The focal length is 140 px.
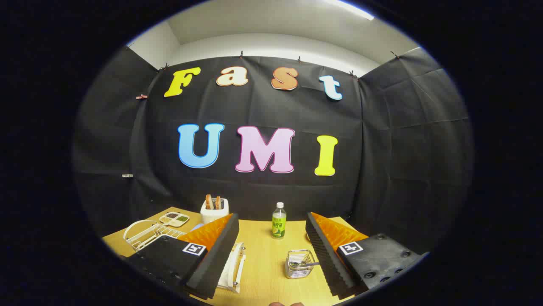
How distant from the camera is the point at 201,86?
2.487 ft

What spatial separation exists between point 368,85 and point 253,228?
152.3cm

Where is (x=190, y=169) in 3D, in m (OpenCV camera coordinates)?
(-0.529, 0.076, 0.754)

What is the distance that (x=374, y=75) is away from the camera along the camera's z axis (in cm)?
75.0

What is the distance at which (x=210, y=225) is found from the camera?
0.106 m

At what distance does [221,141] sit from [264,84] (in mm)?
527

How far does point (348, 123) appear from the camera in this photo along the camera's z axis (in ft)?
3.041

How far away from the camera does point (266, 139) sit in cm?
81.8

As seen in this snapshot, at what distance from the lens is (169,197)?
73.9 centimetres

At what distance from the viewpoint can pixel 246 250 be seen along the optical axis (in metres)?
0.447

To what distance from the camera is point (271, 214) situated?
82.3cm

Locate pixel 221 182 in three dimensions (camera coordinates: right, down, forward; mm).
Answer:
(-321, 166, 780)

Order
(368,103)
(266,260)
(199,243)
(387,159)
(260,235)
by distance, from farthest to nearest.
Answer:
(368,103), (387,159), (260,235), (266,260), (199,243)

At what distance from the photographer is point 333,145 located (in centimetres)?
89.8

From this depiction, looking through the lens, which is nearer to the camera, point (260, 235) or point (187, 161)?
point (260, 235)

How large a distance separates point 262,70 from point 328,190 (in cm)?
109.8

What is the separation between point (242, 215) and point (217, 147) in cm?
50.6

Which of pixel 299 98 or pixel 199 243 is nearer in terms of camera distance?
pixel 199 243

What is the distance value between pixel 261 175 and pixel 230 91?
66.2 centimetres

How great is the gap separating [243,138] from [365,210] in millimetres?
1045

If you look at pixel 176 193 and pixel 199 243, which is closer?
pixel 199 243

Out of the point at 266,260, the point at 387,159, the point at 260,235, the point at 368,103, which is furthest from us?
the point at 368,103

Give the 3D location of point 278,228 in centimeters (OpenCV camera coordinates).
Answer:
(1.6, 34.6, 53.2)
